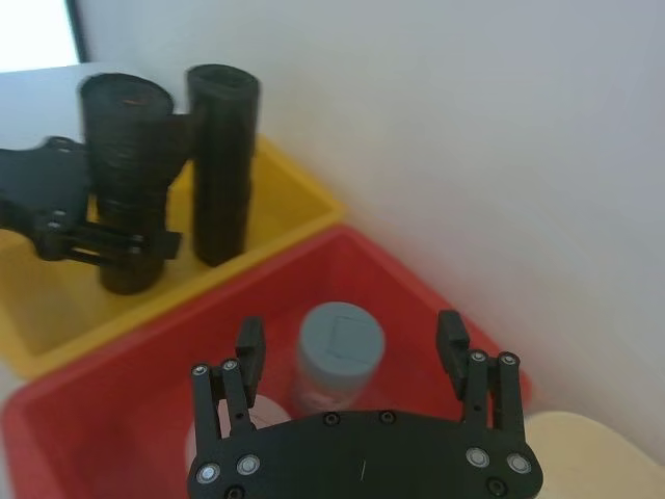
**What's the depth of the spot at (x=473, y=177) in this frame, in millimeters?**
I'd say 278 millimeters.

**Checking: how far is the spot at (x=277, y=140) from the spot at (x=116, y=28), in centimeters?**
That's roughly 40.6 centimeters.

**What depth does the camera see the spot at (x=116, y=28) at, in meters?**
0.618 meters, roughly.

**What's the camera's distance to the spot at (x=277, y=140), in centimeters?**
Its depth is about 42.2 centimeters.

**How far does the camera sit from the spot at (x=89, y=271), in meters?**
It's about 0.326 meters away.

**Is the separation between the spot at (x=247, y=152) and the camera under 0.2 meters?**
no

